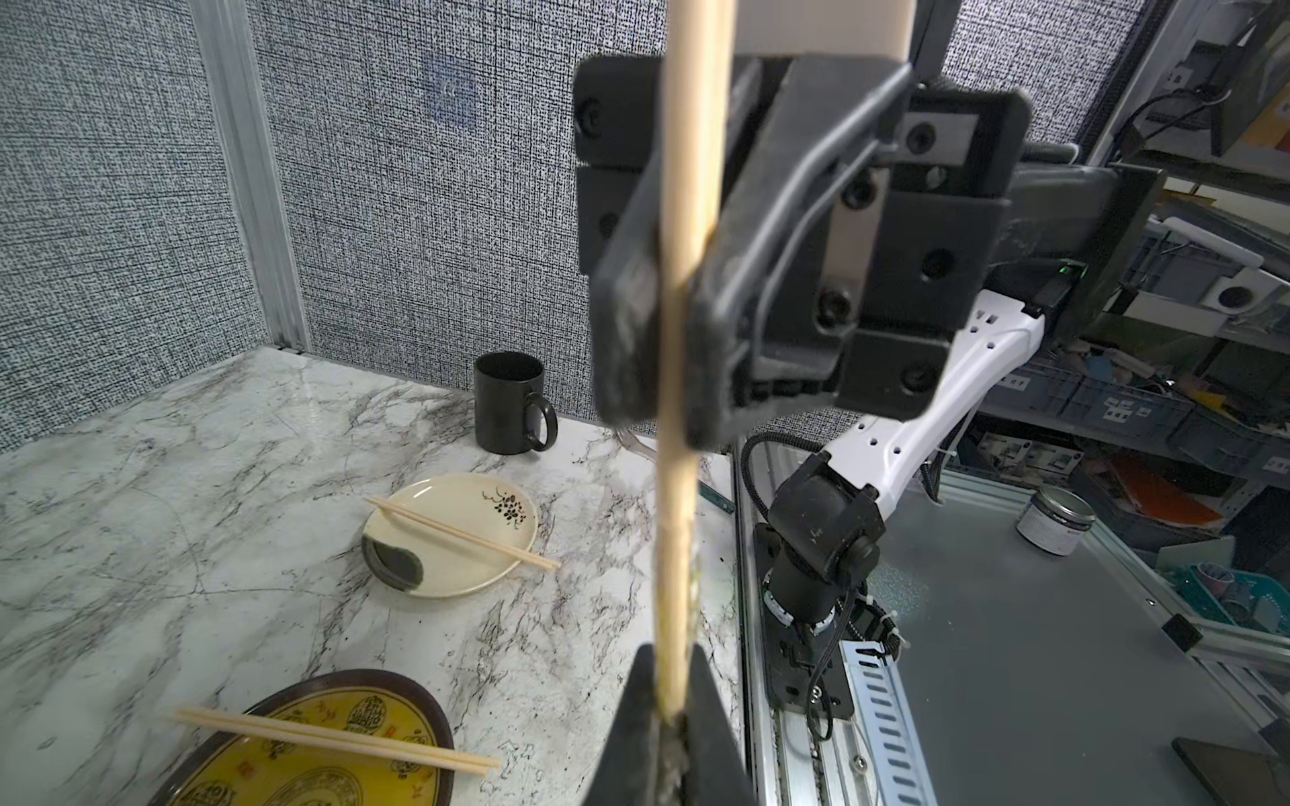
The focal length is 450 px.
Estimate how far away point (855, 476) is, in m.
0.357
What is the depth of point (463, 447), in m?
0.535
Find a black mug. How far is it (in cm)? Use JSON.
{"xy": [509, 401], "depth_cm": 51.1}
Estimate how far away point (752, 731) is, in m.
0.345
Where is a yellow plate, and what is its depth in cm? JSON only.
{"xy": [314, 754], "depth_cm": 27.1}
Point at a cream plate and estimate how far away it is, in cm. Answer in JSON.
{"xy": [454, 551], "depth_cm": 40.7}
